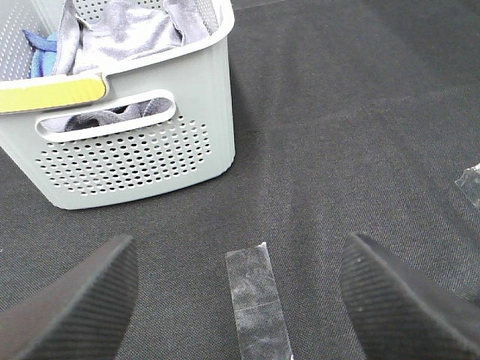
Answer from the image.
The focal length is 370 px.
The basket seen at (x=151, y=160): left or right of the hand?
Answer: left
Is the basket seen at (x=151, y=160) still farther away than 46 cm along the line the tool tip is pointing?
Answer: no
